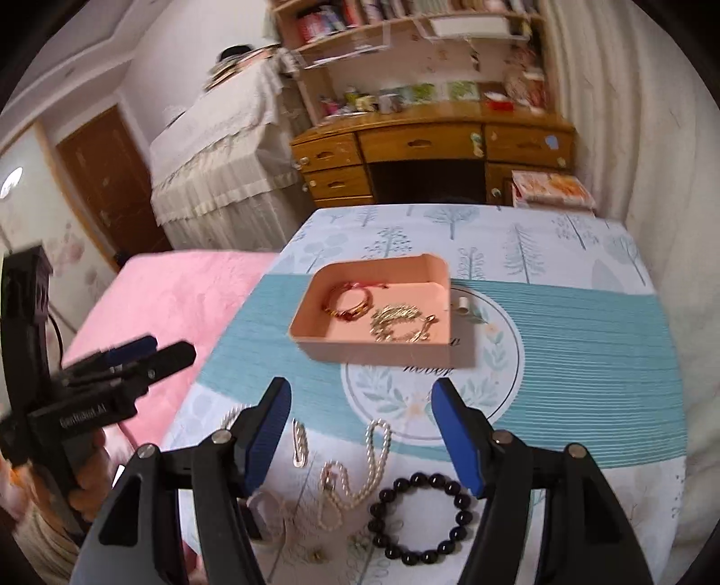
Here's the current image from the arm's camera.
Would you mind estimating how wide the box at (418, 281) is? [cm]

18.6 centimeters

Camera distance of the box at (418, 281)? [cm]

36.1 centimeters

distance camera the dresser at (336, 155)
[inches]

41.6 inches

